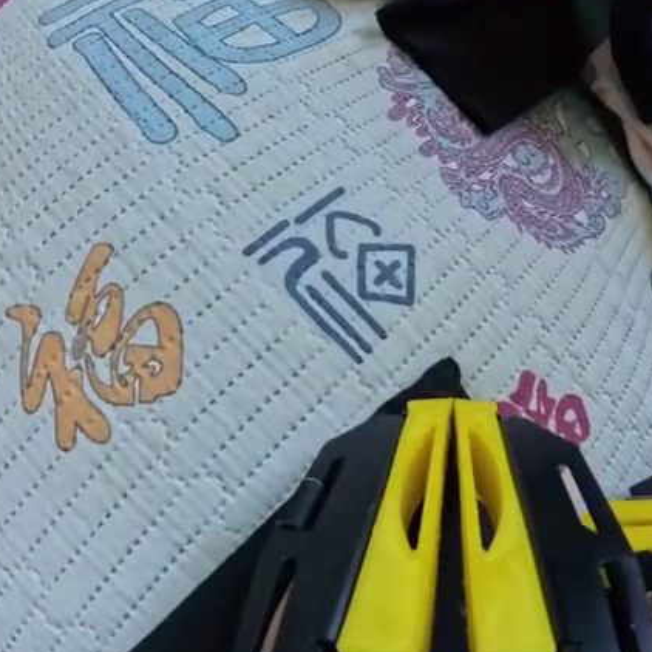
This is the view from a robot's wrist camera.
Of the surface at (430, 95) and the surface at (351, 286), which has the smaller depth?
The surface at (351, 286).

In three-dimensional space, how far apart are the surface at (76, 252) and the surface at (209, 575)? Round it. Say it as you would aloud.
Six inches.

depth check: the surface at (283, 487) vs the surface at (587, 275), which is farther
The surface at (587, 275).

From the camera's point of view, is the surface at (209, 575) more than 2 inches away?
Yes.

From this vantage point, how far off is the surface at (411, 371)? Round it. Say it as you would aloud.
Seven inches.

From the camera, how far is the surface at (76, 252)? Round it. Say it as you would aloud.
Seven inches.

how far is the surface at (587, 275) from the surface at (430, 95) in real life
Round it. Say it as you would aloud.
Six inches.

